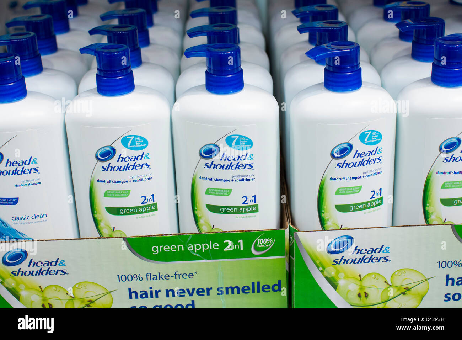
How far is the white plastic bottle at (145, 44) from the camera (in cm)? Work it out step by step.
Opposite edges: (105, 12), (176, 81)
Actual span: about 20.4 cm
Span in the image = sqrt((176 - 105)^2 + (81 - 12)^2) = 99 px
Focal length: about 520 px
Depth = focal length * actual span / span in the image = 520 * 20.4 / 99 = 107.2 cm
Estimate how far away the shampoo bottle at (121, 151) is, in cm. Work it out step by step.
Opposite edges: (110, 43), (123, 236)
Actual span: about 31.0 cm
Span in the image = sqrt((123 - 110)^2 + (236 - 43)^2) = 193 px
Depth = focal length * actual span / span in the image = 520 * 31.0 / 193 = 83.5 cm
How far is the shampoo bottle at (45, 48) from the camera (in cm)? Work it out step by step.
Opposite edges: (17, 17), (78, 83)
Actual span: about 18.6 cm
Span in the image = sqrt((78 - 17)^2 + (83 - 17)^2) = 90 px
Depth = focal length * actual span / span in the image = 520 * 18.6 / 90 = 107.5 cm
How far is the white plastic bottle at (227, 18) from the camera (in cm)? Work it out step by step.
Opposite edges: (184, 38), (265, 40)
Actual span: about 17.8 cm
Span in the image = sqrt((265 - 184)^2 + (40 - 38)^2) = 81 px
Depth = focal length * actual span / span in the image = 520 * 17.8 / 81 = 114.3 cm
